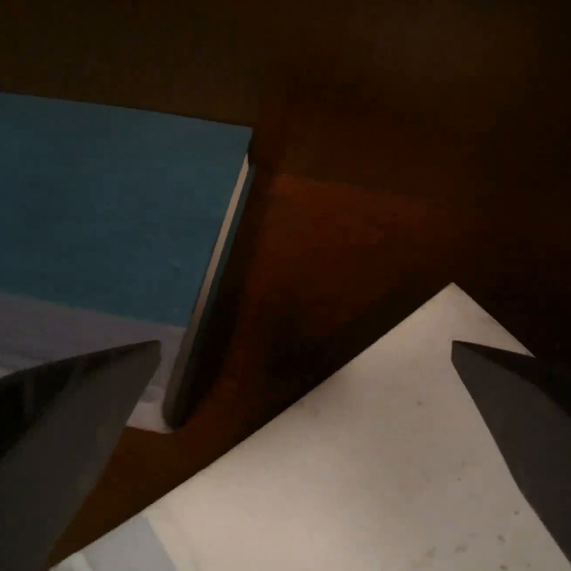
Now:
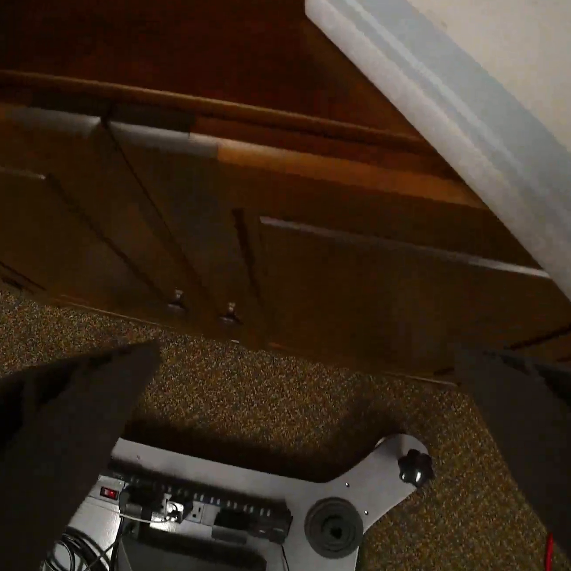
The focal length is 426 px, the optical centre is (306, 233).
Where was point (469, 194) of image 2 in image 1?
out of view
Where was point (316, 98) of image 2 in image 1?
out of view
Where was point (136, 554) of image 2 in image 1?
out of view
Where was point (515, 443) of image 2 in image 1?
on the gripper
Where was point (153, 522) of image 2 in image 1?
out of view
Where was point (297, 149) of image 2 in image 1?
out of view
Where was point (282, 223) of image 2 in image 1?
out of view
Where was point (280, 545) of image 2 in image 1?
out of view
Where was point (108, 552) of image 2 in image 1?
out of view
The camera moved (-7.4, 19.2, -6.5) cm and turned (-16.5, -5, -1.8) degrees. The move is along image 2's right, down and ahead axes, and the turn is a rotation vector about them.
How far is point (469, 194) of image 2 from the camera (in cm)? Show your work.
In image 1: out of view, so can't triangulate
Depth ≈ 20.1 cm
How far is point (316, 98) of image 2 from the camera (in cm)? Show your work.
In image 1: out of view, so can't triangulate
Depth ≈ 20.4 cm
